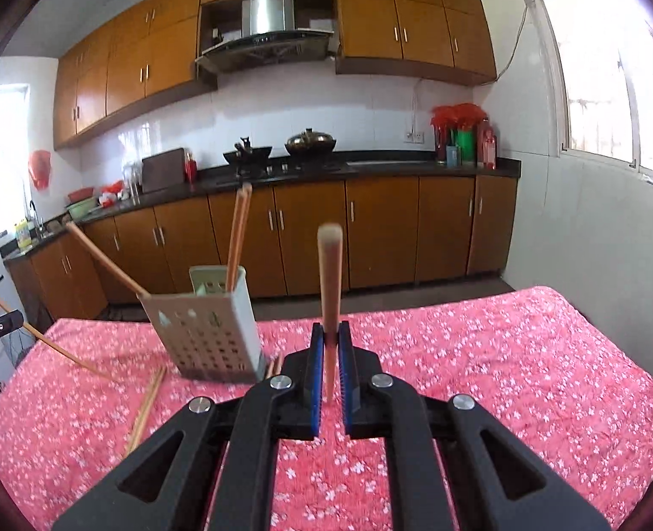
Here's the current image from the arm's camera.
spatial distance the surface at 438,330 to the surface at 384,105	182 cm
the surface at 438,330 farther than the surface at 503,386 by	12 cm
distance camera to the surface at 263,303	164 cm
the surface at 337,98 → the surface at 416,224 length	108 cm
